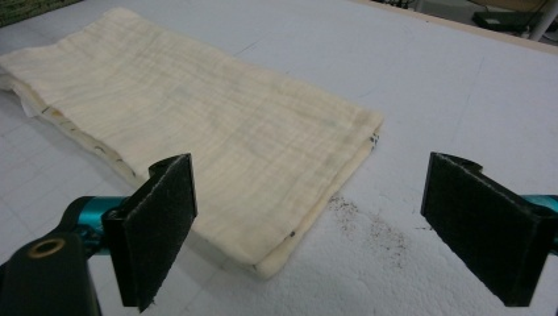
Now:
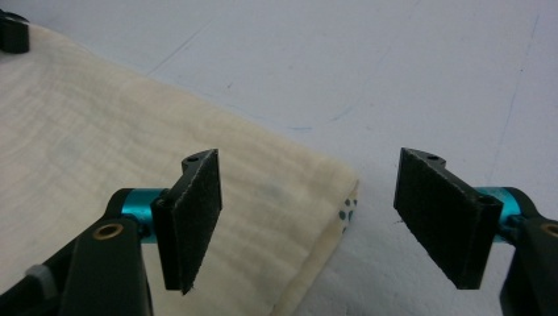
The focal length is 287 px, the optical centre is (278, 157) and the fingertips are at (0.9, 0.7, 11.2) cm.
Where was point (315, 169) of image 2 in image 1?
[356, 114]
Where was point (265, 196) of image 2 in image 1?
[326, 125]
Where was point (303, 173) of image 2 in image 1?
[349, 115]
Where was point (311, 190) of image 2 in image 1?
[354, 124]
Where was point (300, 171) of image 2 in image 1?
[348, 114]
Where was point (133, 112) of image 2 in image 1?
[233, 74]
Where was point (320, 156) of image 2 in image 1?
[357, 106]
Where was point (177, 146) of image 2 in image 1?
[266, 95]
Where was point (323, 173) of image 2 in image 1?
[360, 115]
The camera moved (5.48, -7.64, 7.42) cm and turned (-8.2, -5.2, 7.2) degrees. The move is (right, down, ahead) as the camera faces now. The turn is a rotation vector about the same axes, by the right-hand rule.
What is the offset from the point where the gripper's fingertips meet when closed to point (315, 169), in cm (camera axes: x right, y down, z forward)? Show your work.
In image 1: (356, 114)
Lens distortion: small
Without the rotation = (356, 114) rotated by (8.2, 5.2, -7.2) degrees = (379, 57)
Disparity in y = 57 - 169 = -112 px
Pixels from centre = 57 - 157 = -100 px
Depth = (focal length * move down - pixels from centre * move ahead) / disparity = (287 * (-7.64) - (-100) * 7.42) / (-112) = (-2192.68 - (-742)) / (-112) = -1450.68 / (-112) = 13.0 cm
Right of the camera = (x - centre x) * depth / focal length = (315 - 278) * 13.0 / 287 = 1.7 cm
Down from the camera = (y - centre y) * depth / focal length = (169 - 157) * 13.0 / 287 = 0.5 cm
From the fingertips = (right, down, depth) - fingertips = (1.7, 0.5, 13.0) - (0.9, 0.7, 11.2) = (0.8, -0.2, 1.8) cm
Between the fingers? no
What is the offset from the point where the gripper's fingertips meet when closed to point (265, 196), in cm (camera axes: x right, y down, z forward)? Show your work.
In image 1: (326, 125)
Lens distortion: small
Without the rotation = (326, 125) rotated by (8.2, 5.2, -7.2) degrees = (348, 74)
Disparity in y = 74 - 196 = -122 px
Pixels from centre = 74 - 157 = -83 px
Depth = (focal length * move down - pixels from centre * move ahead) / disparity = (287 * (-7.64) - (-83) * 7.42) / (-122) = (-2192.68 - (-615.86)) / (-122) = -1576.82 / (-122) = 12.9 cm
Right of the camera = (x - centre x) * depth / focal length = (265 - 278) * 12.9 / 287 = -0.6 cm
Down from the camera = (y - centre y) * depth / focal length = (196 - 157) * 12.9 / 287 = 1.8 cm
From the fingertips = (right, down, depth) - fingertips = (-0.6, 1.8, 12.9) - (0.9, 0.7, 11.2) = (-1.5, 1.1, 1.7) cm
Between the fingers? maybe
